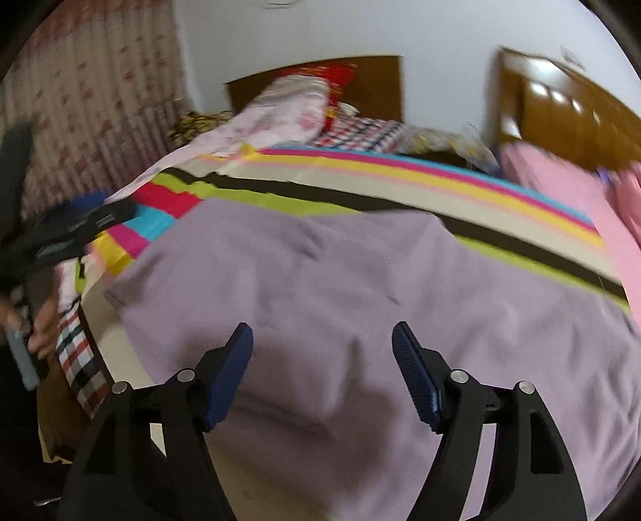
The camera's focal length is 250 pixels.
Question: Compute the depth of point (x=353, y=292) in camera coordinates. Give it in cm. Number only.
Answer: 21.4

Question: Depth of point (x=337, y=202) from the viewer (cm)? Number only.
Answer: 35.4

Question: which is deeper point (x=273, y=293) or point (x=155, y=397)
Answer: point (x=273, y=293)

